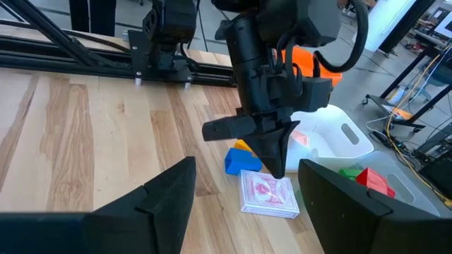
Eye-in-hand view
Is the blue brick seen at (241,161) outside the sphere of radius 400 mm centered on the gripper fingertips?
=> No.
If the goal is to widen the gap to the pink-white card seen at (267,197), should the gripper travel up or down in the image?
=> Up.
Which side should the gripper move toward to increase its distance from the pink-white card?
=> Left.
